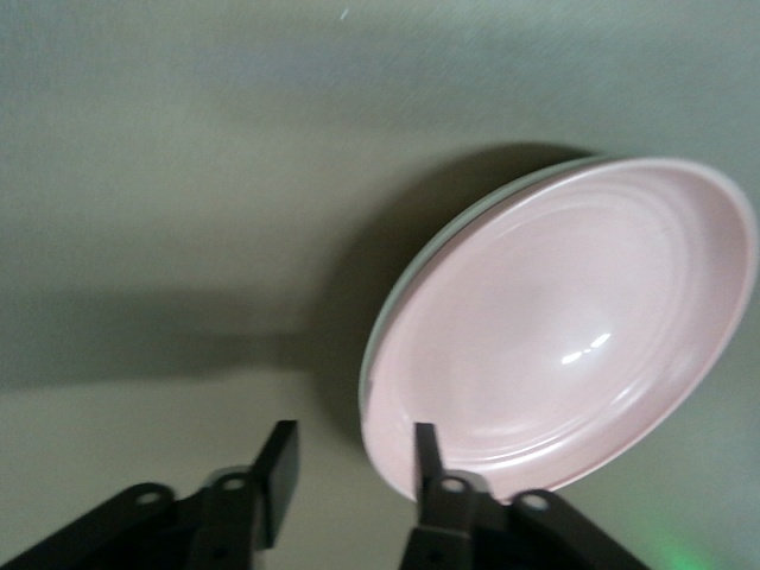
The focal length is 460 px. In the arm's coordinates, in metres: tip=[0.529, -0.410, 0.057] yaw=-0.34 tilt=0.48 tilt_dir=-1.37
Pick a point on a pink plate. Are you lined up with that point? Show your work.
Pink plate: at (568, 309)
Spot straight below the gripper: (327, 363)
Gap right in the picture: about 0.114 m
Gap up in the picture: about 0.020 m
Picture right, in the arm's axes = (cos(yaw), sin(yaw)) = (cos(-0.34), sin(-0.34)) = (0.943, -0.333)
Picture up, in the arm's axes = (-sin(yaw), cos(yaw)) = (0.333, 0.943)
Move = gap right * picture right + gap up * picture up = 0.114 * (0.943, -0.333) + 0.020 * (0.333, 0.943) = (0.114, -0.019) m
Goal = tip + move = (0.529, -0.410) + (0.114, -0.019) = (0.643, -0.429) m
Length of the move = sqrt(0.114^2 + (-0.019)^2) = 0.116 m
Lined up (within 0.02 m)? 0.116 >= 0.02, so no
